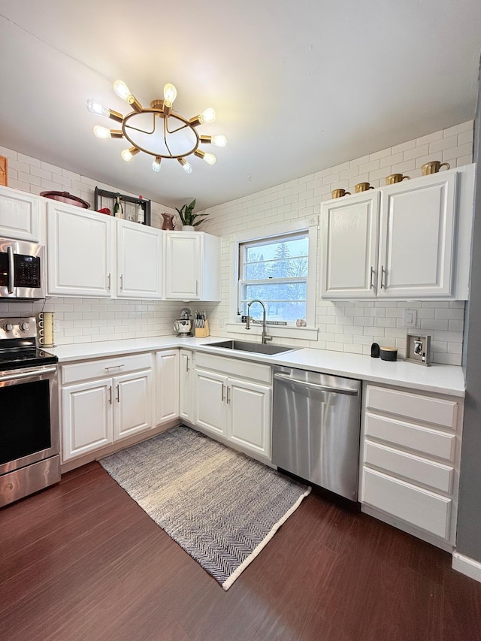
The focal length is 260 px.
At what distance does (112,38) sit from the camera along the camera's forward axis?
51.3 inches

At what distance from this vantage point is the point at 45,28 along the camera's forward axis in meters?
1.27

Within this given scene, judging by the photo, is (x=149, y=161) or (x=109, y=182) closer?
(x=149, y=161)

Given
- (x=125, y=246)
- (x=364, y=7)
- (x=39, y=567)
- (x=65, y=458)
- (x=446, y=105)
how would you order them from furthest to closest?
(x=125, y=246) > (x=65, y=458) > (x=446, y=105) > (x=39, y=567) > (x=364, y=7)

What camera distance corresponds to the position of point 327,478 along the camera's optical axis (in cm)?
183

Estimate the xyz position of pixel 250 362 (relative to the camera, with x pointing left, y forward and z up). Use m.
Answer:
(-0.09, 2.25, -0.36)

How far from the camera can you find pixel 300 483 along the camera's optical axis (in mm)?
2037

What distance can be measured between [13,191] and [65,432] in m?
1.89

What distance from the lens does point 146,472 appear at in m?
2.15

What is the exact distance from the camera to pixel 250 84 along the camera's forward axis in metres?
1.57

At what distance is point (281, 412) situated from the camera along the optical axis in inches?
80.7

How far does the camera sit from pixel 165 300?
3.28m

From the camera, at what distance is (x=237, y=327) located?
10.7 ft

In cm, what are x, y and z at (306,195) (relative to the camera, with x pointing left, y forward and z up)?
(-66, 266, 126)

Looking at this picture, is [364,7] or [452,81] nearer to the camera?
[364,7]

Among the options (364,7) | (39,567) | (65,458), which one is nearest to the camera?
(364,7)

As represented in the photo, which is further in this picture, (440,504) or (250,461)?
(250,461)

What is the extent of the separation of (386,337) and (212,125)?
2142mm

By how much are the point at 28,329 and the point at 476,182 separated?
128 inches

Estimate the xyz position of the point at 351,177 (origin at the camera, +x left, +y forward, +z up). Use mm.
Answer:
(-997, 2371, 1284)

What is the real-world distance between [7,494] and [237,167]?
312 cm

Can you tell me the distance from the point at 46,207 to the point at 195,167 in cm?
132

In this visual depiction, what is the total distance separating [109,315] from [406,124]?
125 inches
